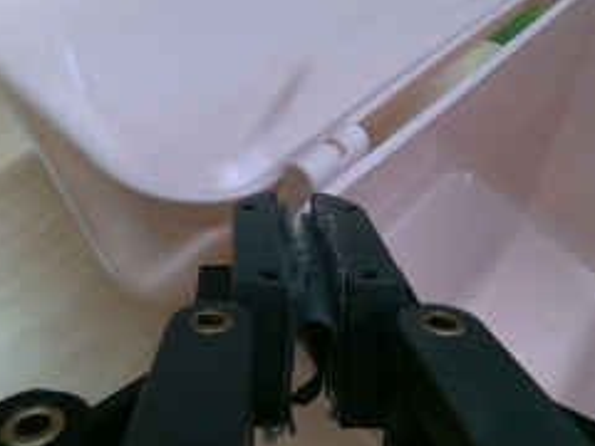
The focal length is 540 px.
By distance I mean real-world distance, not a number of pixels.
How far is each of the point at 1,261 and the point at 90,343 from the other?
50mm

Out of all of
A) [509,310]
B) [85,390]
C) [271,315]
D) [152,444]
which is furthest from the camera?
[509,310]

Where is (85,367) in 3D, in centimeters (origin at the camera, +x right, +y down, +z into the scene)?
(-8.0, 5.5, 19.7)

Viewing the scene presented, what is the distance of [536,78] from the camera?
243 millimetres

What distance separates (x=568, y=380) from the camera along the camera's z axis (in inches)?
10.17

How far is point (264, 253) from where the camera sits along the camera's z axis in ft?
0.296

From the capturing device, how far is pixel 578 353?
10.51 inches

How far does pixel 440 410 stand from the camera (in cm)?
6.2

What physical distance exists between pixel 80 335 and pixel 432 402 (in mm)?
173

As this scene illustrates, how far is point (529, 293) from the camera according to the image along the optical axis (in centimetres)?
27.6

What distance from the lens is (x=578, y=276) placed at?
0.290 m

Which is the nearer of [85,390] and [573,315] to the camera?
[85,390]

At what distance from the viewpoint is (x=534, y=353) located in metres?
0.260

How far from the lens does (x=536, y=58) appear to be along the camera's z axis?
0.232m

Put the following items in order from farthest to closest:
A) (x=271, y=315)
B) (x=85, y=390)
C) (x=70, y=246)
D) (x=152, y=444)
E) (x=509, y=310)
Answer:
(x=509, y=310) → (x=70, y=246) → (x=85, y=390) → (x=271, y=315) → (x=152, y=444)

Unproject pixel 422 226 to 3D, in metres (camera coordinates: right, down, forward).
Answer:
(0.062, 0.002, 0.279)

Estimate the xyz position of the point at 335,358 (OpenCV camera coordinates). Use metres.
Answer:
(0.006, 0.021, 0.085)

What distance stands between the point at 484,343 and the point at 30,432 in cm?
5.6

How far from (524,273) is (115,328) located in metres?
0.200

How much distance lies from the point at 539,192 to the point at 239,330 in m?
0.256

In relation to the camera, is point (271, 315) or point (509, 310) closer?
point (271, 315)

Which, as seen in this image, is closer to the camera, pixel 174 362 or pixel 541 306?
pixel 174 362

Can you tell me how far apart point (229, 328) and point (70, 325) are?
0.155 meters
